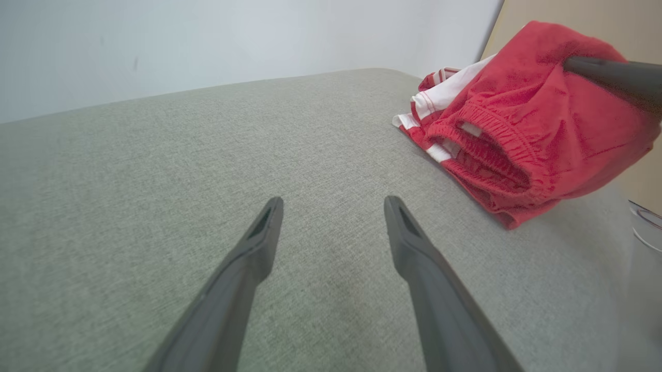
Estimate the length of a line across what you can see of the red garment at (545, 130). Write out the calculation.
Physical span ≈ 13.4 cm
Edge pixels: (487, 64), (596, 189)
Span in pixels = sqrt((596 - 487)^2 + (189 - 64)^2) = 166 px
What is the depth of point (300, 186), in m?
0.186
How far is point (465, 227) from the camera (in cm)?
19.2
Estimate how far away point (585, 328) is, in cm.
14.6
